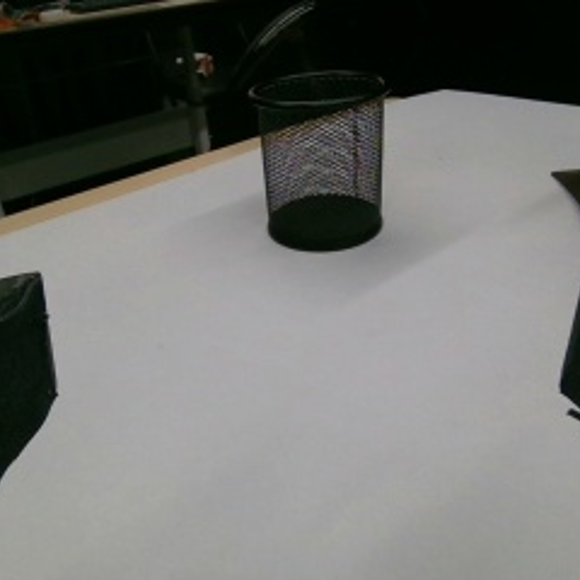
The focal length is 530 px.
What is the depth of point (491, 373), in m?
0.24
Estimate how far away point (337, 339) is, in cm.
27.4
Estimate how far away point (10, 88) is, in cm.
170.7
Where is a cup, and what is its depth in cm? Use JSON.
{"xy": [317, 107], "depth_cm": 30.1}
